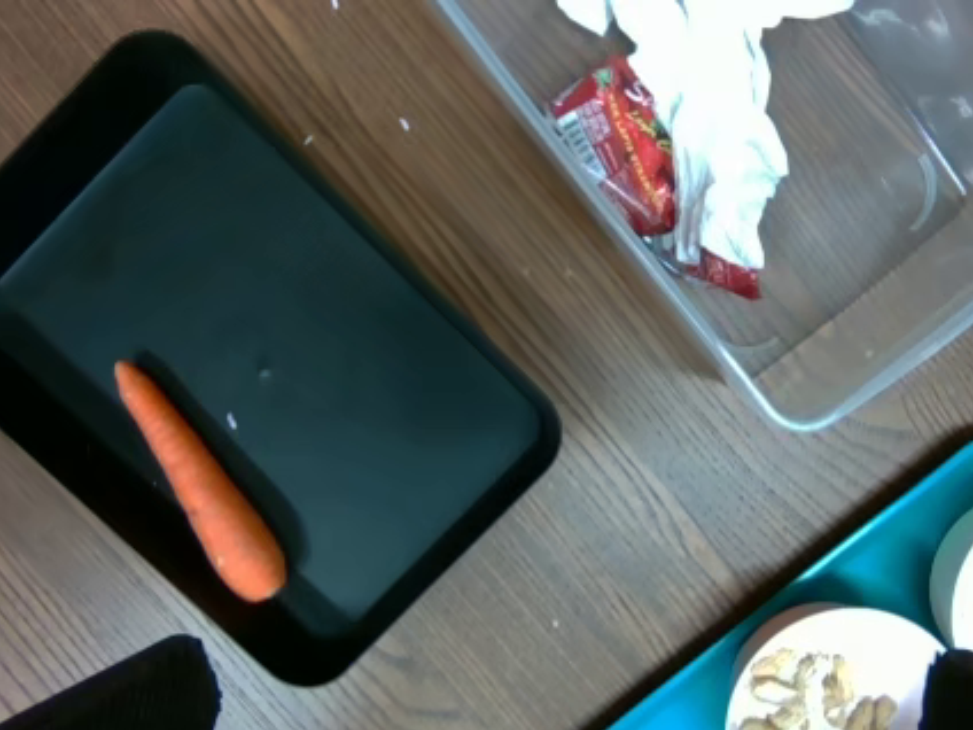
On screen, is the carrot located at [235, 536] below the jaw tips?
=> No.
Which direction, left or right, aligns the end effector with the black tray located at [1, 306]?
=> Left.
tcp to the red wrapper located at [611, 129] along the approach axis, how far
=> 30.2 centimeters.
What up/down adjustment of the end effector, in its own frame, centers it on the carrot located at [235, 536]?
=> 14.0 centimeters down.
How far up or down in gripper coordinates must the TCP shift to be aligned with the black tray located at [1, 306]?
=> 4.2 centimeters down.
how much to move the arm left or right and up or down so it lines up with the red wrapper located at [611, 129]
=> 1.9 centimeters right, then 3.9 centimeters up.
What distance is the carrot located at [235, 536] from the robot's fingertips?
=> 31.5 centimeters.
